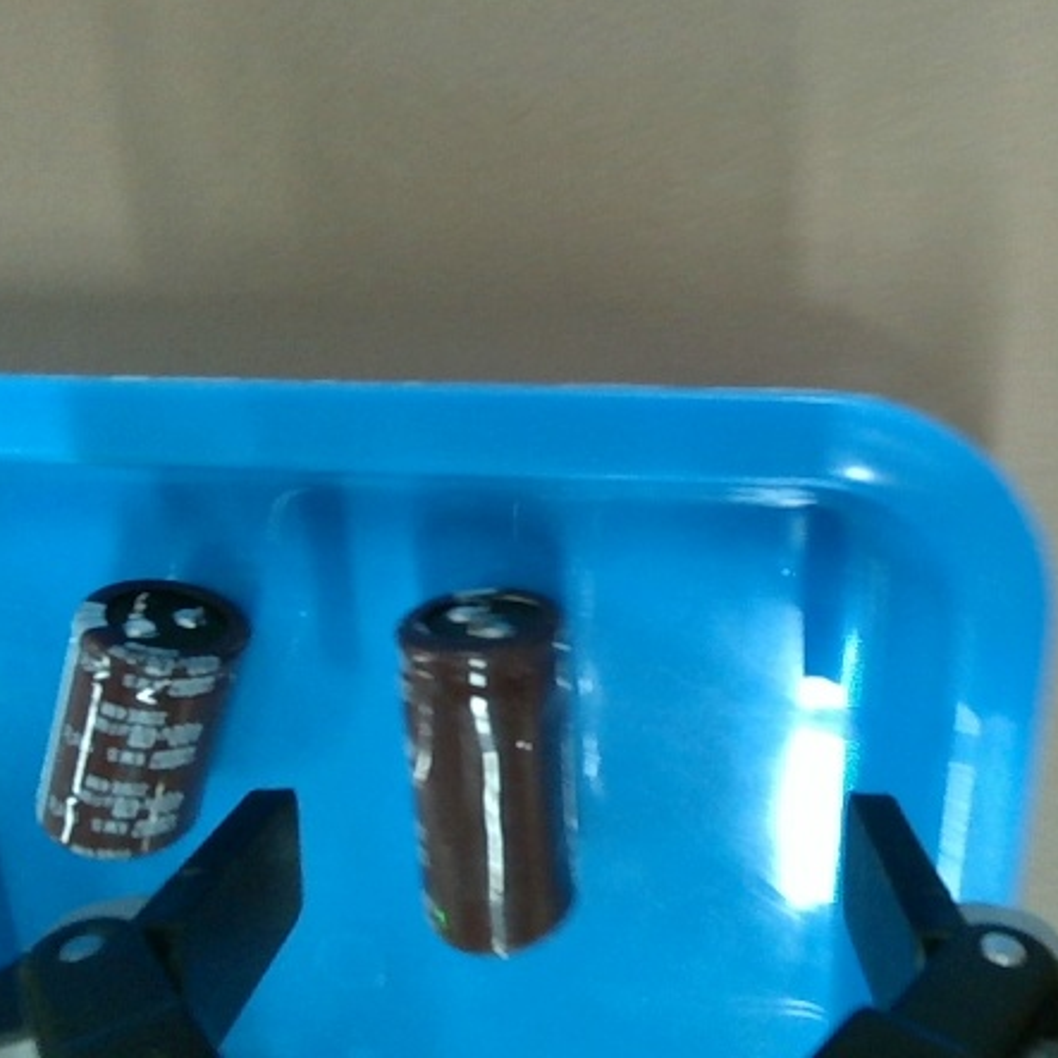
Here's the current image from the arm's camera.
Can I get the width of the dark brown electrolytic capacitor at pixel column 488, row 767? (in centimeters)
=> about 2.7 cm
